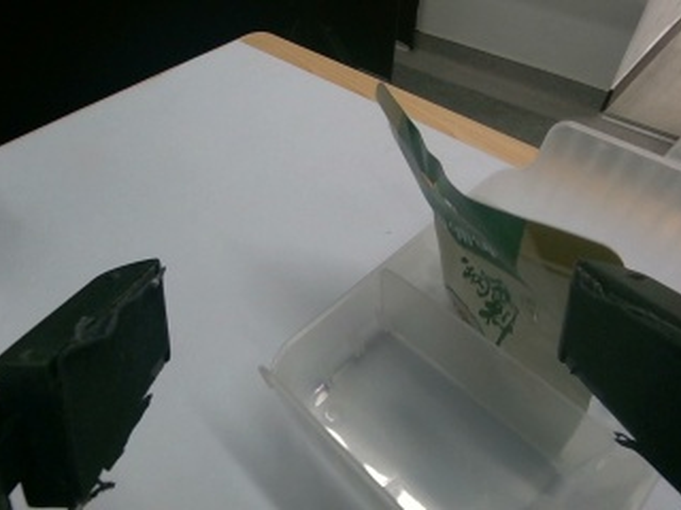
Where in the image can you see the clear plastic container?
[471,426]

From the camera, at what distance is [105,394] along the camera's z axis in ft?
0.221

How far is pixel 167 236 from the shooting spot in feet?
1.168

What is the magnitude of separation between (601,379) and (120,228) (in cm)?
36.1

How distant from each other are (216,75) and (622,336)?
0.524 metres

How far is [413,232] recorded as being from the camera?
1.150ft

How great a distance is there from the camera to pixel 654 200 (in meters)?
0.270

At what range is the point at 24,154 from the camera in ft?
1.430

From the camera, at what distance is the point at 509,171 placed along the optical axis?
0.318m

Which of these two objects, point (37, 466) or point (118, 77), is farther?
point (118, 77)

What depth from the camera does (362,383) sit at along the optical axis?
0.273m

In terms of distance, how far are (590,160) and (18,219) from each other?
432 millimetres

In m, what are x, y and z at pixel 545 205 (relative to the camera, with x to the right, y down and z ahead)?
(0.140, -0.034, 0.321)

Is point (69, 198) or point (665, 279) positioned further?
point (69, 198)

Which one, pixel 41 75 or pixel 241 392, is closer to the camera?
pixel 241 392

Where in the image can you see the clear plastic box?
(322, 366)

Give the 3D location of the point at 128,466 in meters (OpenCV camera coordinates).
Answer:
(-0.115, 0.115, 0.245)

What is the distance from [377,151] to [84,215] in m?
0.257

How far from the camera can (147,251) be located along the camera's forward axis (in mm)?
347
